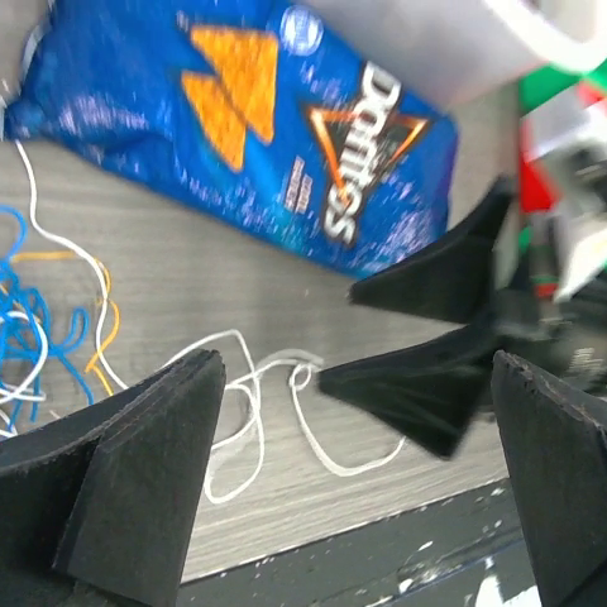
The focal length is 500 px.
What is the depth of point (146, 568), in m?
0.097
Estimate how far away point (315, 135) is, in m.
0.349
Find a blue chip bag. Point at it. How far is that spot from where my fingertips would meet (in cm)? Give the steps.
Where the fingertips would meet: at (356, 367), depth ≈ 14.9 cm
Blue chip bag: at (233, 106), depth ≈ 31.3 cm
Forward = object depth - fingertip depth = 31.3 - 14.9 = 16.4 cm
Right of the fingertips ≈ -8.2 cm
Down from the fingertips ≈ -14.5 cm
Straight-line distance = √(forward² + right² + down²) = √(16.4² + (-8.2)² + (-14.5)²) = 23.4 cm
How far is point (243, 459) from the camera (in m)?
0.320
